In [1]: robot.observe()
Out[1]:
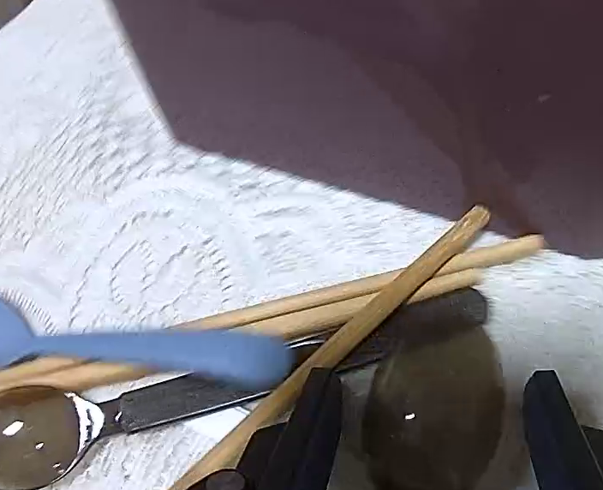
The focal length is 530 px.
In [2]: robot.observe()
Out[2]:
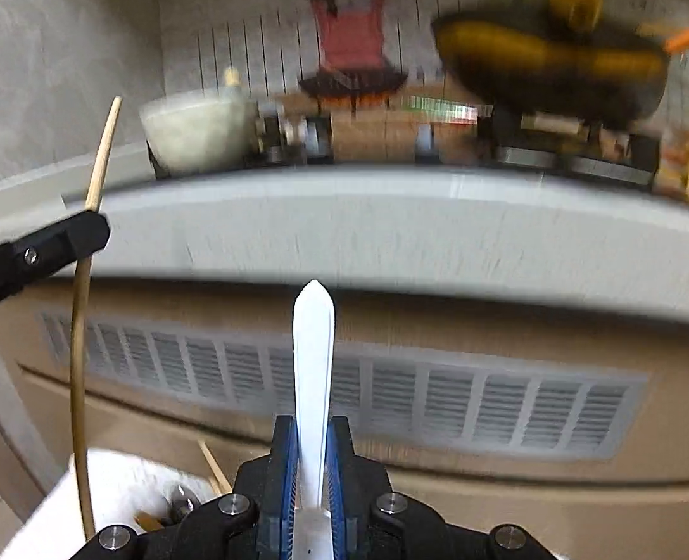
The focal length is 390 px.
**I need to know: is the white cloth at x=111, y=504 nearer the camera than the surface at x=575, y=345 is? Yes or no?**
no

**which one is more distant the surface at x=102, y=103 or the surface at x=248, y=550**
the surface at x=102, y=103

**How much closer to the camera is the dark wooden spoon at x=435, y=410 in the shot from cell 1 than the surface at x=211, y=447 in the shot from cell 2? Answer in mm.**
219 millimetres

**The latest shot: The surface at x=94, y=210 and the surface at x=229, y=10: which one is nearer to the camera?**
the surface at x=94, y=210

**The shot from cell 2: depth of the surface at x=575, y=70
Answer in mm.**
about 279 millimetres

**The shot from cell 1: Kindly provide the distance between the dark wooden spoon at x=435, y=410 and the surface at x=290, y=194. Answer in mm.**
about 84 millimetres

